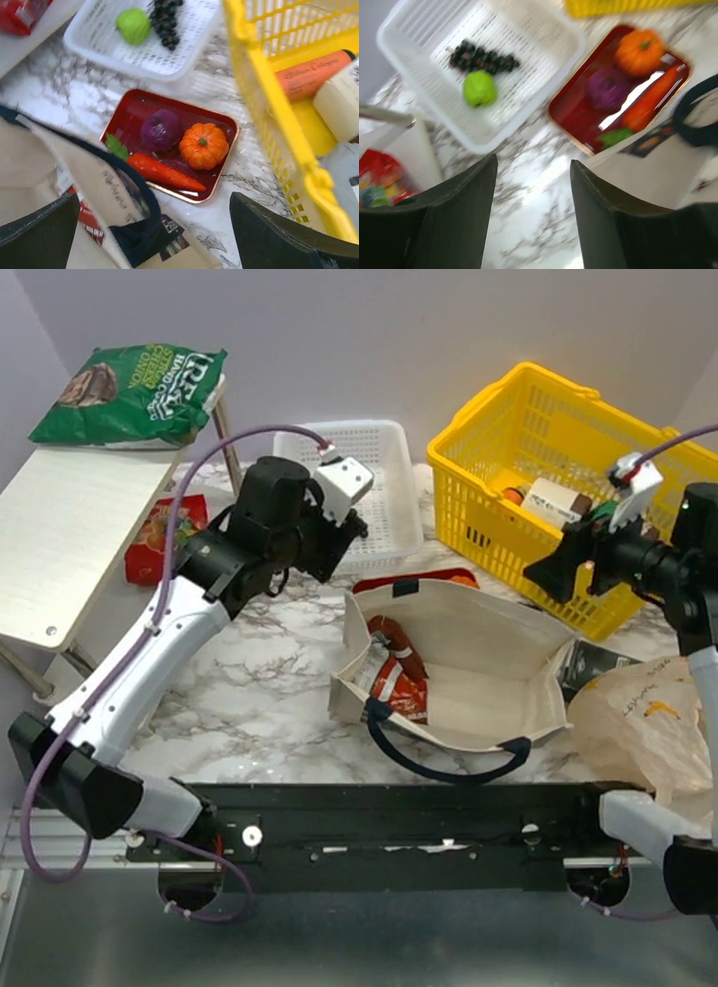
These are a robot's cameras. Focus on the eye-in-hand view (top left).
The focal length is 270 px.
Does the glossy red rectangular tray located at [128, 108] lie on the left-hand or right-hand side of the gripper? Tell me briefly.
Answer:
Easy: left.
How far does the arm still need to advance before the fingertips are even with the glossy red rectangular tray located at [128, 108]? Answer in a sentence.
Answer:
It's 13.9 inches.
